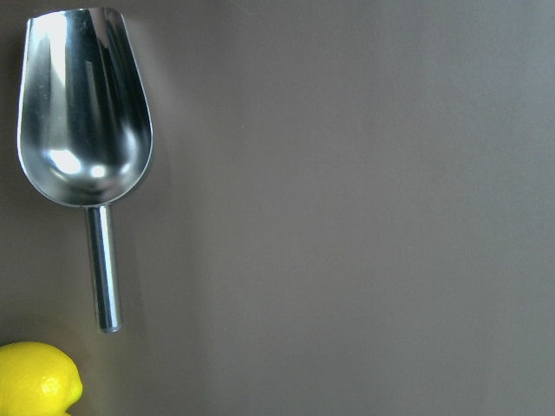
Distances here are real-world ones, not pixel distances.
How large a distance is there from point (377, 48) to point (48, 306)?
354 mm

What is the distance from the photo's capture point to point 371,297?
357 mm

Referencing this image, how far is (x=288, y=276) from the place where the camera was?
35.2 cm

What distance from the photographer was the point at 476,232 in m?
0.34

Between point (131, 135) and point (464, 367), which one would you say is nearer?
point (131, 135)

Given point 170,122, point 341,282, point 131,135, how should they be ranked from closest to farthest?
point 131,135 < point 170,122 < point 341,282

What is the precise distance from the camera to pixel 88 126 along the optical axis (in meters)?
0.30

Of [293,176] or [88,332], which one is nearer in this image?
[293,176]

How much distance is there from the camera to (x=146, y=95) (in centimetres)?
31.9

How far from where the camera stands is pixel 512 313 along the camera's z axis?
0.36 m

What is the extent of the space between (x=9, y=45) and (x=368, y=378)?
0.41 m

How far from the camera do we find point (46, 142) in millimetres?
293

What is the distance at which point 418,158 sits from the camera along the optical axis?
0.33m

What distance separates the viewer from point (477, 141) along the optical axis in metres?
0.33

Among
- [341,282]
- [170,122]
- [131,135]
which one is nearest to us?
[131,135]

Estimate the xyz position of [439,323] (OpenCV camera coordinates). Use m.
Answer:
(0.146, 0.106, 0.364)

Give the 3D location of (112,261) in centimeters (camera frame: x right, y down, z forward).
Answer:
(-12.4, 4.1, 29.9)

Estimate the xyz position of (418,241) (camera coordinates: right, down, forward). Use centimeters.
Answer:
(12.1, 3.0, 34.6)

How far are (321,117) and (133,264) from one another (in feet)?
0.67

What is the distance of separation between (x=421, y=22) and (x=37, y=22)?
0.28 metres

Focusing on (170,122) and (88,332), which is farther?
(88,332)

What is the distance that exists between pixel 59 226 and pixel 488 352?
400mm

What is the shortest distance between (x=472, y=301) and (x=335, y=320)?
4.87 inches
